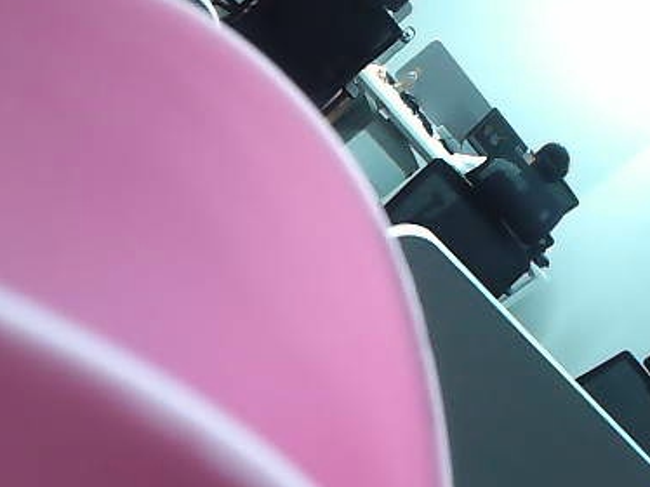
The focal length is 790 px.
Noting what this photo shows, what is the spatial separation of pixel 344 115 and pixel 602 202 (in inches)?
59.98

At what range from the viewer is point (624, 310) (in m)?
3.627

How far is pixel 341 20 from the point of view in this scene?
9.609 feet

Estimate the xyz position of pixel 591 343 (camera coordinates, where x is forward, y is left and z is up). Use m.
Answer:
(3.641, -1.261, -0.473)

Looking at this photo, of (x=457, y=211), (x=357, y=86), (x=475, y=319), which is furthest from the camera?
(x=357, y=86)

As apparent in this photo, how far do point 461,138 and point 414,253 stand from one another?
11.993 feet

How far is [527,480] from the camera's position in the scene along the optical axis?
812mm

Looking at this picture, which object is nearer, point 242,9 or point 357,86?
point 242,9

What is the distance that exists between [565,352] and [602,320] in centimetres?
23.0

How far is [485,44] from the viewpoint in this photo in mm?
4255

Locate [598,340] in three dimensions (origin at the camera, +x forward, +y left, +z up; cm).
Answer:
(363.0, -129.1, -45.5)

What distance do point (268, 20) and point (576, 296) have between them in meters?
2.060

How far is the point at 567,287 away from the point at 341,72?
1.784 metres

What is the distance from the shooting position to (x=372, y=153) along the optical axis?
3.984m

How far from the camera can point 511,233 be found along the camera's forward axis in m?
2.422

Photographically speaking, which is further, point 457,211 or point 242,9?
point 242,9

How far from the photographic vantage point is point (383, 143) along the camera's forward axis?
3.961 meters

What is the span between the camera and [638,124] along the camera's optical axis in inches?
172.86

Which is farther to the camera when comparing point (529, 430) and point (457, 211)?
point (457, 211)

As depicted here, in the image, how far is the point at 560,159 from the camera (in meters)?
3.259

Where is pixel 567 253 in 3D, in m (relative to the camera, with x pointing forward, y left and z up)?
(4.184, -1.311, -0.051)

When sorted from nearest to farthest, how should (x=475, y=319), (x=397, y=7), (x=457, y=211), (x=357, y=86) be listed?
(x=475, y=319) → (x=457, y=211) → (x=397, y=7) → (x=357, y=86)

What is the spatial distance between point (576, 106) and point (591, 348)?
1.477 metres
